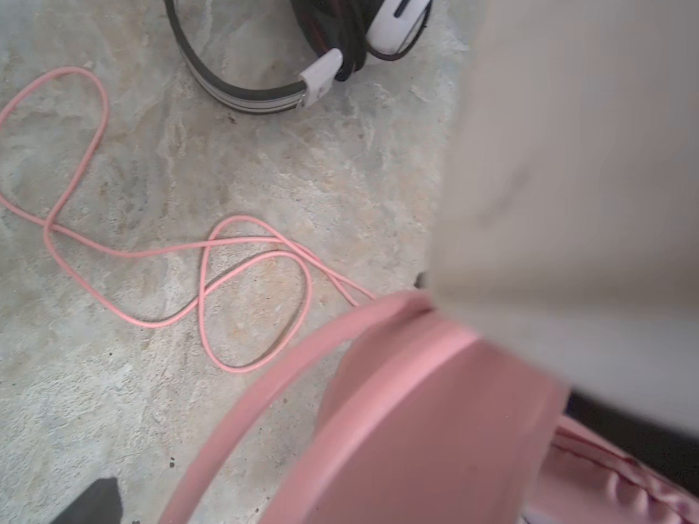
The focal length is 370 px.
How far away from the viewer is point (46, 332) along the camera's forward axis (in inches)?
9.35

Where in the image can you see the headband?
[413,448]

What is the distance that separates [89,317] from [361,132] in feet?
0.948

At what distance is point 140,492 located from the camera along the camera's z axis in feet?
0.803

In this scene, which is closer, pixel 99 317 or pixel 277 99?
pixel 99 317

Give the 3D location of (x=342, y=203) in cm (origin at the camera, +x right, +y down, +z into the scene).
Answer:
(-1.0, -5.0, 35.2)

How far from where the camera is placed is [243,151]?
32.5 cm

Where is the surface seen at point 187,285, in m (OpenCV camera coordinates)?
(-0.135, 0.018, 0.285)

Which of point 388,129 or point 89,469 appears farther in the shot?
point 388,129

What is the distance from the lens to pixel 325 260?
13.23 inches

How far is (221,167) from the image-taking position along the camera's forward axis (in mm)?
314

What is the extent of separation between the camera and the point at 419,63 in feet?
1.355

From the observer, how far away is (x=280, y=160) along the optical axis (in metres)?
0.337

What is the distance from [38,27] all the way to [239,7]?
0.583 feet

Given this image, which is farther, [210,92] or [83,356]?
[210,92]

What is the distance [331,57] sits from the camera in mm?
313

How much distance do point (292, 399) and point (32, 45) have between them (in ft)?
1.173

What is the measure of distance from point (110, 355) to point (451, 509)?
277mm
